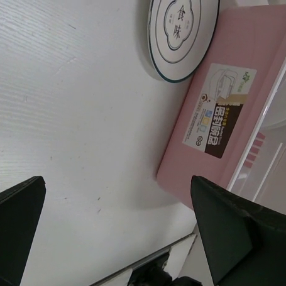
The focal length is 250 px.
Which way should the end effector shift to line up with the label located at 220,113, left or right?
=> right
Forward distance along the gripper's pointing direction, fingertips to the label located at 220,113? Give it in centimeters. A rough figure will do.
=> about 23cm
